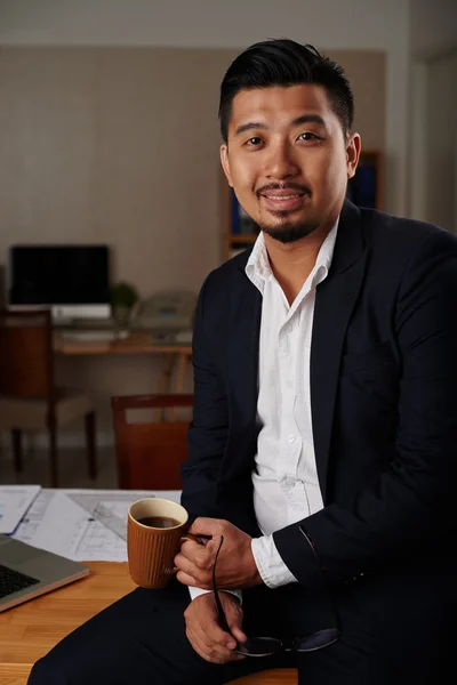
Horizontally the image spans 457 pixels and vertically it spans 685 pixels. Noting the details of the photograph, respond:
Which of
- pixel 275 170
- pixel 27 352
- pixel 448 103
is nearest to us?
pixel 275 170

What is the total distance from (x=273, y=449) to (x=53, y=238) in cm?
405

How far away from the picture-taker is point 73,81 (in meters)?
5.02

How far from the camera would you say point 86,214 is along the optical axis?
202 inches

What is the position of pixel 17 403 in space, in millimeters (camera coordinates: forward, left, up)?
(4121, 1124, -326)

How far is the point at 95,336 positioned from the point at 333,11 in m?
2.59

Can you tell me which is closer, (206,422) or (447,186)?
(206,422)

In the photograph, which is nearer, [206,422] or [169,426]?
[206,422]

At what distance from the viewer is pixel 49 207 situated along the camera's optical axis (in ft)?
16.8

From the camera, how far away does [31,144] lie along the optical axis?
16.6 ft

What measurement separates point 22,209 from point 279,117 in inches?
162

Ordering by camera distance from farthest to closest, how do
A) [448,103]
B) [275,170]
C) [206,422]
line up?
[448,103] > [206,422] > [275,170]

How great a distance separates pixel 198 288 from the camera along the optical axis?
5.21 meters

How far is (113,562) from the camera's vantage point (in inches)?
54.3

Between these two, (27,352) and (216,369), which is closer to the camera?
(216,369)

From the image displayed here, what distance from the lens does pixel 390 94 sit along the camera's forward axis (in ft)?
16.8

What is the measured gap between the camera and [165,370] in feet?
16.2

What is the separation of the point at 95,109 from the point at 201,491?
4.09 meters

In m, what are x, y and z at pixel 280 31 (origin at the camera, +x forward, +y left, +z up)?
(5.02, -0.34, 2.02)

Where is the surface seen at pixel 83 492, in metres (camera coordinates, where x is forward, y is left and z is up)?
(1.70, 0.32, -0.33)

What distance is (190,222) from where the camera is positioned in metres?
5.18

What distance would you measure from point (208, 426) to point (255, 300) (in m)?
0.27

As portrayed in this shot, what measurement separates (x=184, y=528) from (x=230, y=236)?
3.95 metres
